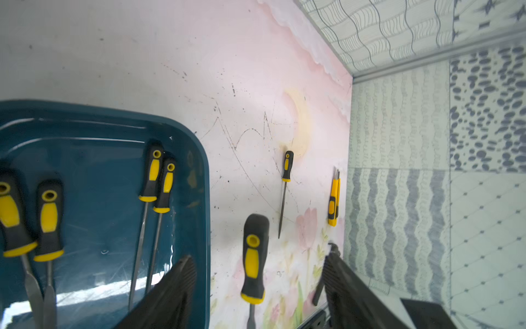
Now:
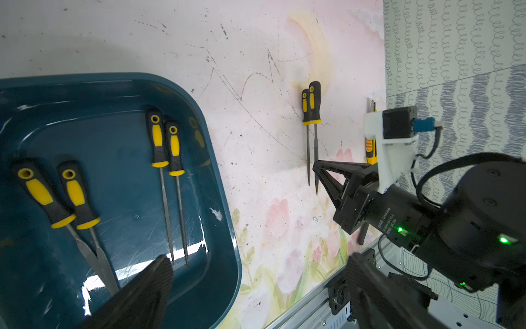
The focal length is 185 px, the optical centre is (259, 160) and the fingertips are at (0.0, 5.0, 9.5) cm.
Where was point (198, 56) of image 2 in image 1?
[207, 104]
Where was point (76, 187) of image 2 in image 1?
[52, 211]
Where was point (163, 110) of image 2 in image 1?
[166, 147]
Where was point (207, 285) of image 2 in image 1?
out of view
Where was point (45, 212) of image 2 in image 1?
[3, 235]
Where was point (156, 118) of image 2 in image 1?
[158, 153]
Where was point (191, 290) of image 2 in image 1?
out of view
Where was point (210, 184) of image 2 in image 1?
[191, 225]
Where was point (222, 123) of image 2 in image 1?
[214, 167]
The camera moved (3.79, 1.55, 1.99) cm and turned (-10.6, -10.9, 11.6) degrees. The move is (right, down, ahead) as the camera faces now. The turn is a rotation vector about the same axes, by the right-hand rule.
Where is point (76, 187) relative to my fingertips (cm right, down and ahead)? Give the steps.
Match in image 1: (52, 211)
Lens distortion: small
Corrected for the turn = (52, 211) rotated by (10.6, 10.9, -11.6) degrees = (132, 200)
Disparity in x = 132 - 76 = 56 px
Pixels from centre = 132 - 259 = -127 px
Depth = (focal length · move right - pixels from centre · move ahead) / disparity = (185 · 3.79 - (-127) · 1.99) / 56 = (701.15 - (-252.73)) / 56 = 953.88 / 56 = 17.0 cm
Right of the camera = (x - centre x) · depth / focal length = (76 - 259) · 17.0 / 185 = -16.8 cm
Down from the camera = (y - centre y) · depth / focal length = (187 - 160) · 17.0 / 185 = 2.5 cm
Offset = (right, down, depth) - fingertips = (-16.8, 2.5, 17.0) - (0.0, 5.0, 9.5) = (-16.8, -2.5, 7.5) cm
Between the fingers? no
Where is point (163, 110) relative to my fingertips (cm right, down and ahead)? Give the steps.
Match in image 1: (166, 147)
Lens distortion: small
Corrected for the turn = (166, 147) rotated by (10.6, 10.9, -11.6) degrees = (201, 129)
Disparity in x = 201 - 163 = 38 px
Pixels from centre = 201 - 259 = -58 px
Depth = (focal length · move right - pixels from centre · move ahead) / disparity = (185 · 3.79 - (-58) · 1.99) / 38 = (701.15 - (-115.42)) / 38 = 816.57 / 38 = 21.5 cm
Right of the camera ≈ -11.1 cm
Down from the camera ≈ -5.4 cm
Offset = (right, down, depth) - fingertips = (-11.1, -5.4, 21.5) - (0.0, 5.0, 9.5) = (-11.1, -10.4, 12.0) cm
Between the fingers? no
